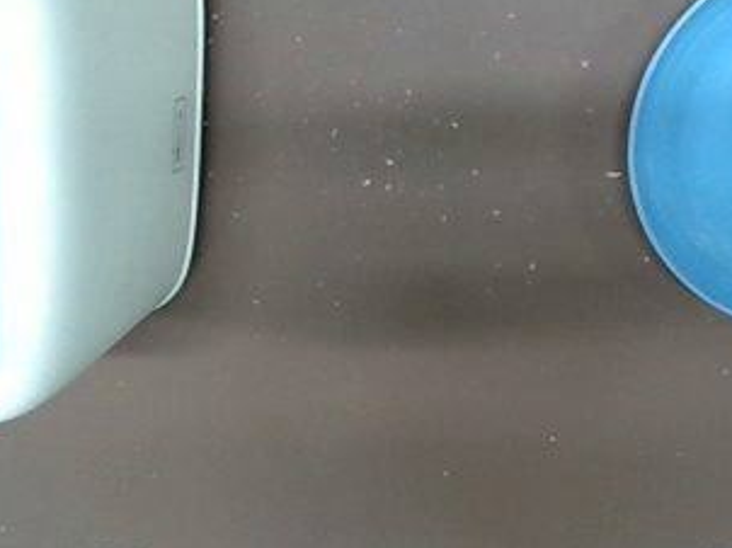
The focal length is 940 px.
[INFO] depth order the surface at x=410, y=88 vs the toaster at x=47, y=156 - farther: the surface at x=410, y=88
[INFO] the surface at x=347, y=299 depth from viewpoint: 54 centimeters
[INFO] spatial distance the surface at x=347, y=299 to the toaster at x=47, y=156: 21 centimeters
[INFO] distance camera to the surface at x=342, y=115: 50 centimeters
[INFO] camera range to the surface at x=301, y=209: 53 centimeters
[INFO] the surface at x=342, y=115–the surface at x=410, y=88 distance: 4 centimeters
